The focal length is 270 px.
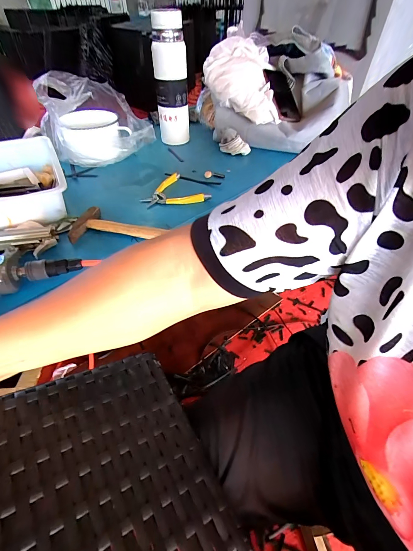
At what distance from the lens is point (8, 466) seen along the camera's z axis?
21.9 centimetres

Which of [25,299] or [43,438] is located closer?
[43,438]

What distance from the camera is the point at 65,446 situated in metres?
0.244

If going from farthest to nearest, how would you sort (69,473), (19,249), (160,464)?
(19,249) > (160,464) > (69,473)

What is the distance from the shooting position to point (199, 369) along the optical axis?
819 millimetres

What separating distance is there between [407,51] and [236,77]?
0.527 meters

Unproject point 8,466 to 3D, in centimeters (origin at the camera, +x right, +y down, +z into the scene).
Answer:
(-16.2, 15.6, 22.0)

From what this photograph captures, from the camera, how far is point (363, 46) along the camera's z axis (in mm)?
668

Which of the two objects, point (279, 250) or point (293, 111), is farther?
point (293, 111)

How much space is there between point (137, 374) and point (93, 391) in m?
0.051

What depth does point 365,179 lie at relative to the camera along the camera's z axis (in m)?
0.156

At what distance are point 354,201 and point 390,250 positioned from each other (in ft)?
0.148

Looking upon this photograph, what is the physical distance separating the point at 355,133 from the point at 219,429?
1.007 ft

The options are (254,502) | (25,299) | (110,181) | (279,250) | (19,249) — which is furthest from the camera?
(110,181)

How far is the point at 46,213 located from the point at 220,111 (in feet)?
1.784

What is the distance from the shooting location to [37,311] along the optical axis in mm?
231

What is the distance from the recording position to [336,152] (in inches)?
6.52

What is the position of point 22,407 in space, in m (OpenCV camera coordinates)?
(-0.175, 0.126, 0.255)

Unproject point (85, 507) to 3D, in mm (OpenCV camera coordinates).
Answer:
(-97, 187, 217)

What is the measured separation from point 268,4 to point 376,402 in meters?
1.019

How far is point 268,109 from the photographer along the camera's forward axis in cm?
69.2

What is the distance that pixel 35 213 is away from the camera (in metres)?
0.472

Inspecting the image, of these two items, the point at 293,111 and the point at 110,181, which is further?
the point at 293,111
